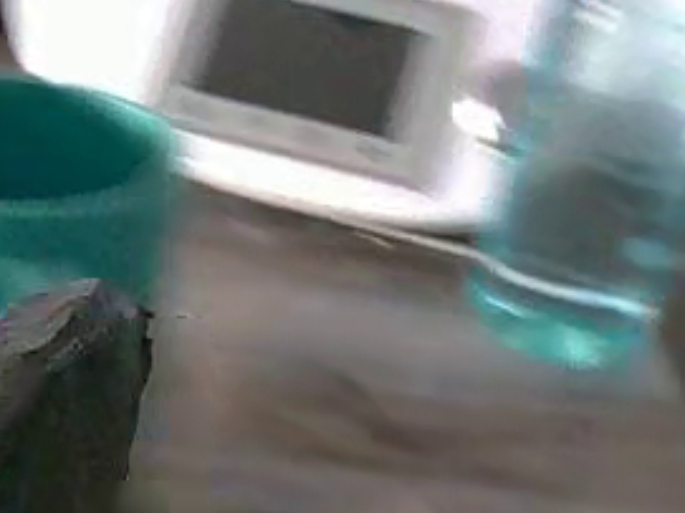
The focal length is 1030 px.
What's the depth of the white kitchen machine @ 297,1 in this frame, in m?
0.44 metres.
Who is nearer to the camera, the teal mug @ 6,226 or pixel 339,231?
The teal mug @ 6,226.
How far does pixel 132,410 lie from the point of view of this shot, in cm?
10 centimetres.
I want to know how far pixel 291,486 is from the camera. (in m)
0.29 metres.
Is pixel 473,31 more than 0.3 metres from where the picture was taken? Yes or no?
Yes.
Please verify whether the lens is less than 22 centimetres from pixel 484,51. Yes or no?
No.
